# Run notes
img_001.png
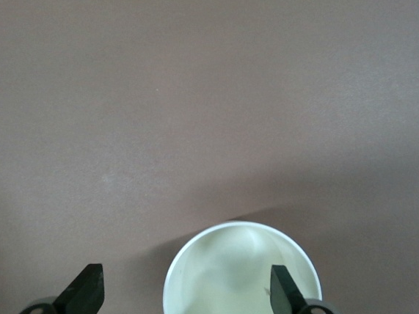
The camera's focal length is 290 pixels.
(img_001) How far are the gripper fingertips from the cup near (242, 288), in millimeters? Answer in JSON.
{"answer_mm": 65}

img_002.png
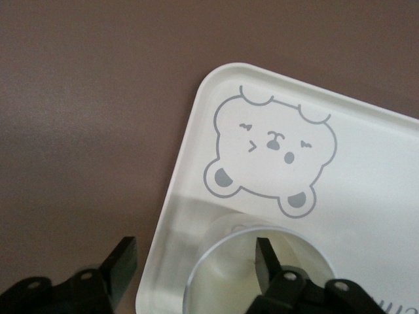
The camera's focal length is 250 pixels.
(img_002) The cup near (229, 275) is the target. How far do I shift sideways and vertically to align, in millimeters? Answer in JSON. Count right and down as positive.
{"right_mm": 24, "down_mm": 30}

